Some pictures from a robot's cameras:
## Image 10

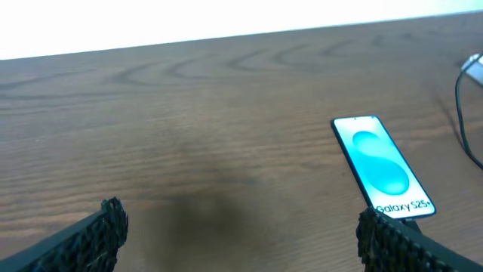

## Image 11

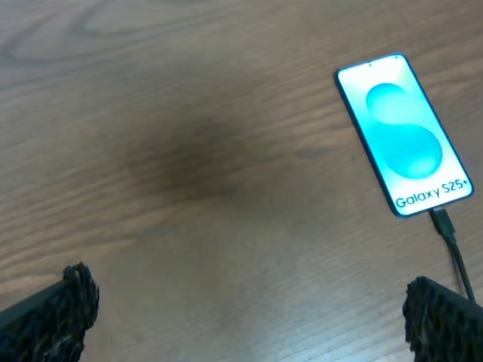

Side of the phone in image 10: right.
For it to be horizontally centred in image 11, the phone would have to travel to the left.
